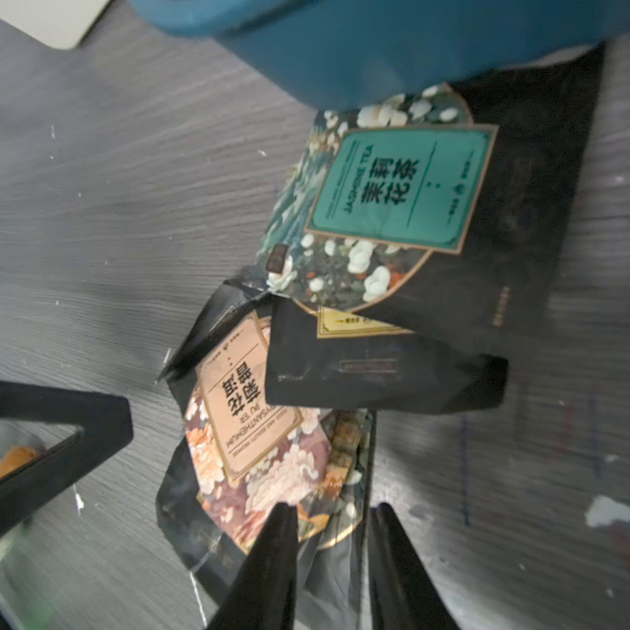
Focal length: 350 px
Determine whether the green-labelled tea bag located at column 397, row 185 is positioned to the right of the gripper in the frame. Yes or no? Yes
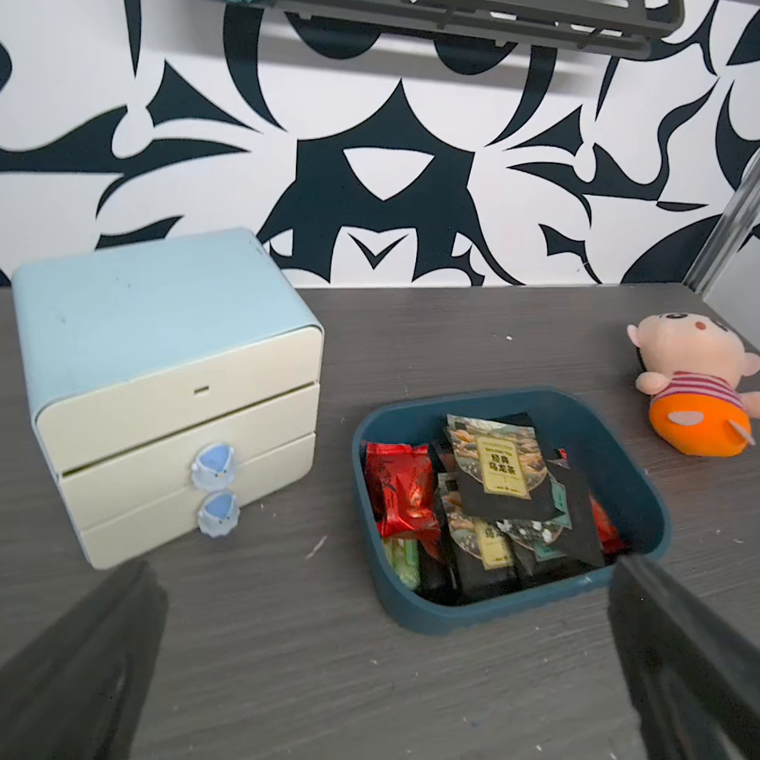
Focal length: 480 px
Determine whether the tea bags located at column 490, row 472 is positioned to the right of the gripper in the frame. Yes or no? Yes
